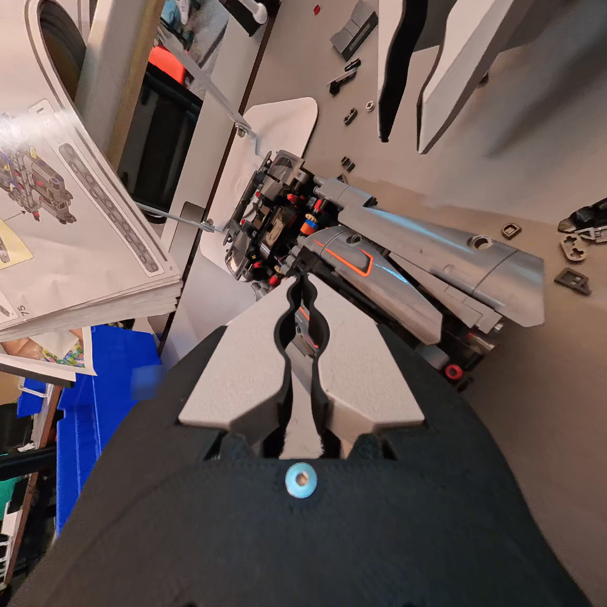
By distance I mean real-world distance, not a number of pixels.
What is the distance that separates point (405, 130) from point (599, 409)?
0.221m

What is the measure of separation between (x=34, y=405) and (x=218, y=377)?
243.9cm

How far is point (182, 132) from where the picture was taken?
110.7 cm

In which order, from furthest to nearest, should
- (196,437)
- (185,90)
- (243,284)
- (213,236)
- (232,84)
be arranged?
(185,90) → (232,84) → (213,236) → (243,284) → (196,437)

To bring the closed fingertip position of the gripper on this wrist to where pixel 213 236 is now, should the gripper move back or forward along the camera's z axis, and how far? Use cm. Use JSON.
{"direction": "forward", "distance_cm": 23.8}

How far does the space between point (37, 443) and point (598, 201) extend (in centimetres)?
256.3

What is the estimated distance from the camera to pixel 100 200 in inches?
6.64

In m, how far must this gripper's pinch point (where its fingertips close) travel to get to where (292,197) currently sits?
0.095

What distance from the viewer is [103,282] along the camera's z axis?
20.5cm

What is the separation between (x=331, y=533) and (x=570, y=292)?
17.2 centimetres

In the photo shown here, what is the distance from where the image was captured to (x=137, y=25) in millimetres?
188

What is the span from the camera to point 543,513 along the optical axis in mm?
131

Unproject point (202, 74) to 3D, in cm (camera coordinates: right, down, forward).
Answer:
(-10.1, -23.1, 25.7)

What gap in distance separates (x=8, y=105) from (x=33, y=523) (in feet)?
10.188

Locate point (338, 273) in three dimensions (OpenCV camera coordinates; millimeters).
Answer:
(19, -16, 141)

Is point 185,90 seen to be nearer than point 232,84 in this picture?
No

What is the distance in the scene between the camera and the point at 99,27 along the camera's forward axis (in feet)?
0.565

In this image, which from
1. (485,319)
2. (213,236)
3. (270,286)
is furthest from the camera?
(213,236)

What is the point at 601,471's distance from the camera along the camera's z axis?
0.121 meters

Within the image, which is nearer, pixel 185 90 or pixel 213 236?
pixel 213 236

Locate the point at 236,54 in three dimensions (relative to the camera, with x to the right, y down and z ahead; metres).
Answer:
(-0.112, -0.418, 0.428)

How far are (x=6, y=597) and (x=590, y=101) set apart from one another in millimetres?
4796

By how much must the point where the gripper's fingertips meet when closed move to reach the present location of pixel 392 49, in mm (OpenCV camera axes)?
(45, -112, -24)

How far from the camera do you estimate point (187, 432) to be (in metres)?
0.061

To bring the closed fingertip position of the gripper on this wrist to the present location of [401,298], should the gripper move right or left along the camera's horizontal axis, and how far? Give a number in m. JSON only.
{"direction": "right", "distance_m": 0.042}

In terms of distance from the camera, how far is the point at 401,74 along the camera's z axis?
0.448 feet

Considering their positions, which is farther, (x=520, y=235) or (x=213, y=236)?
(x=213, y=236)
